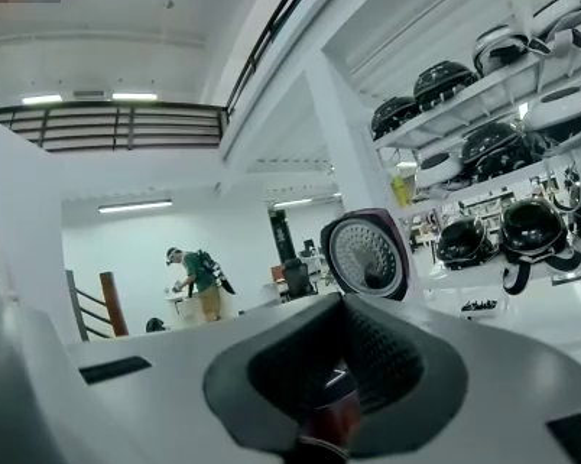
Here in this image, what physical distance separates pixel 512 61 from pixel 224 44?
4.890 meters

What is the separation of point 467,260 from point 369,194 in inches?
25.94

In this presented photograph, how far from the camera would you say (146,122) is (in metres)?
2.966

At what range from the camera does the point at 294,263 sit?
443.9 centimetres

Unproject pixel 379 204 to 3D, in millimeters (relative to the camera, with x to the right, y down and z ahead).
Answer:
(490, -144, 1141)

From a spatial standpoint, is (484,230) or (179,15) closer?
(484,230)

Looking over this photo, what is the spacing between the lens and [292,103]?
1827 millimetres

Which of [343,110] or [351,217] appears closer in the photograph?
[351,217]

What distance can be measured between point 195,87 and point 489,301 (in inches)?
277.88

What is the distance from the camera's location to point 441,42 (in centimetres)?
129.8

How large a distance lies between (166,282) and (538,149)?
496.3 centimetres

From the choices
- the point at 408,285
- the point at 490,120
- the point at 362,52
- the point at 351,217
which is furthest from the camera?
the point at 362,52

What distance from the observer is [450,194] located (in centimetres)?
83.0

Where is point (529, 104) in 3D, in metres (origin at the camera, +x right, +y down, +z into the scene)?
(1.401, -0.709, 0.667)

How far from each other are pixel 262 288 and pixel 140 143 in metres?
3.482

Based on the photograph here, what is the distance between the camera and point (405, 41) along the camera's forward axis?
4.336ft

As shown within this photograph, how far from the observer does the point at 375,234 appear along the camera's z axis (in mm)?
527

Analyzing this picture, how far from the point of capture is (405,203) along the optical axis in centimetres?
108.3

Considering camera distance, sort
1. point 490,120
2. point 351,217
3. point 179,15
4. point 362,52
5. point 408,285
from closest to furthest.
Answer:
point 408,285, point 351,217, point 490,120, point 362,52, point 179,15

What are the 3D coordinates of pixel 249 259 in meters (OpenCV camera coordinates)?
(-0.872, 0.585, 4.782)

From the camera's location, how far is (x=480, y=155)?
663mm

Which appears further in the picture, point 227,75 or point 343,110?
point 227,75

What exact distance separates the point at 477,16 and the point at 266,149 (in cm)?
315.9
